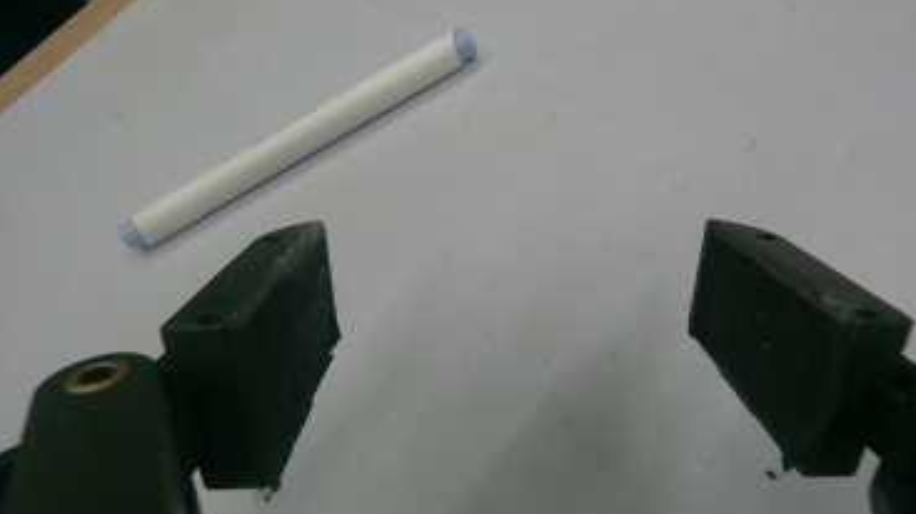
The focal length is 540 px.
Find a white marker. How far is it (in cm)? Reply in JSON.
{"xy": [180, 210], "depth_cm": 19.6}
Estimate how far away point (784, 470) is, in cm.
11.4
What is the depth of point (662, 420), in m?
0.128
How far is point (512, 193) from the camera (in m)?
0.171
